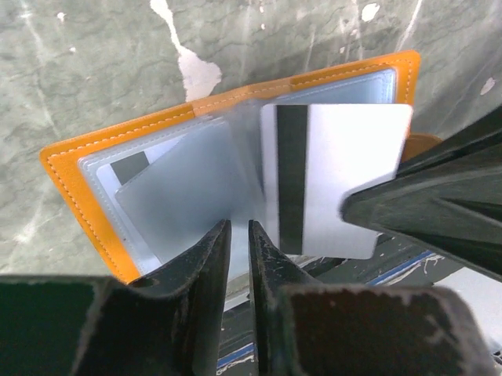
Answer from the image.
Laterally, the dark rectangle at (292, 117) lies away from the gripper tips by 0.6in to the right.
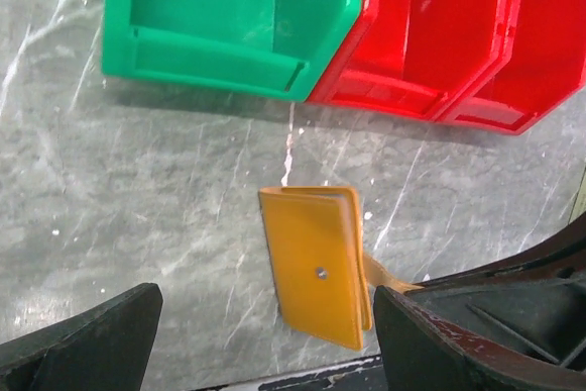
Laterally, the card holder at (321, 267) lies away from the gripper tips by 0.9in to the right.
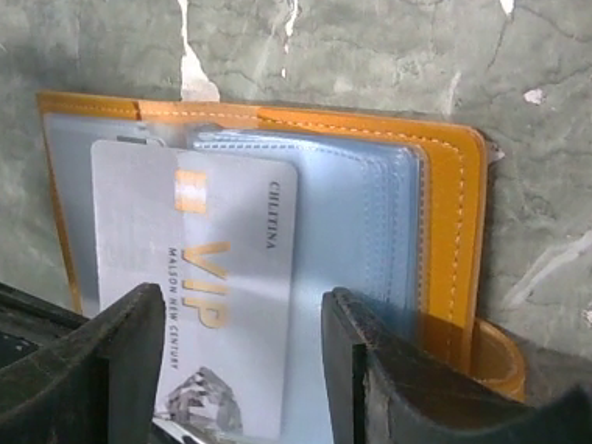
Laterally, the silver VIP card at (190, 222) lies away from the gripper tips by 0.7in to the left.
